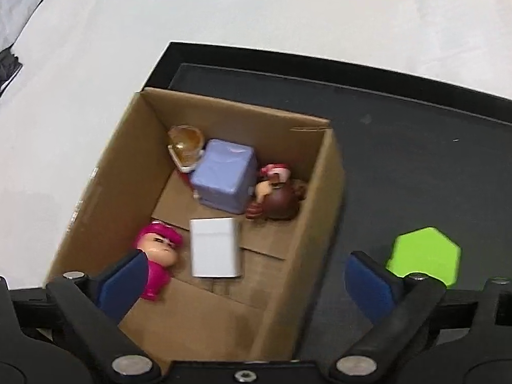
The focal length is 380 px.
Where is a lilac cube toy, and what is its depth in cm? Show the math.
Position in the image: (224, 178)
Edges: (215, 208), (233, 143)
Size in pixels = sqrt((233 - 215)^2 + (208 - 143)^2) = 67 px
True size: about 5.6 cm
Depth = focal length * true size / size in pixels = 380 * 5.6 / 67 = 31.8 cm
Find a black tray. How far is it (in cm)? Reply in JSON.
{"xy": [463, 162], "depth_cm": 30.9}
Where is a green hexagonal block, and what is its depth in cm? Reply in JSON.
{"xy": [426, 250], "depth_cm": 24.2}
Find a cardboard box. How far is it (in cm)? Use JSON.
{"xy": [249, 317], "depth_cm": 28.1}
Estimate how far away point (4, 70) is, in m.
0.522
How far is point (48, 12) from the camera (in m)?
0.572
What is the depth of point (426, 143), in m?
0.325
